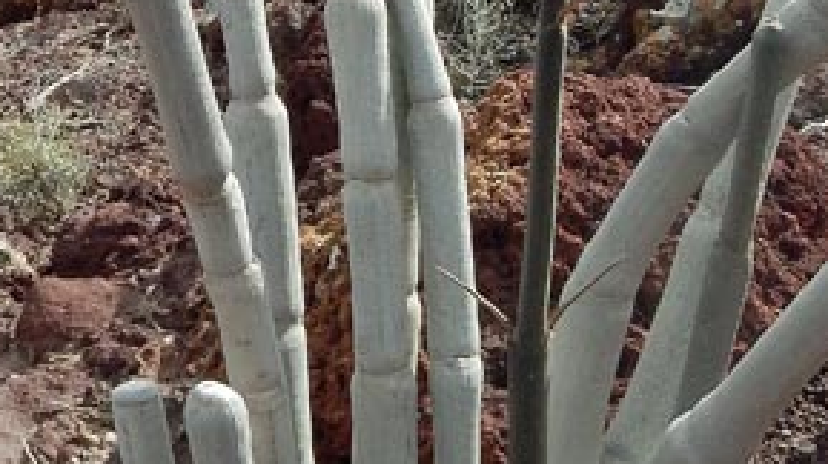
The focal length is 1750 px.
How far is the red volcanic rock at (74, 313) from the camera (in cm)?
365.8
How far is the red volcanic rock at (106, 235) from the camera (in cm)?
402.3
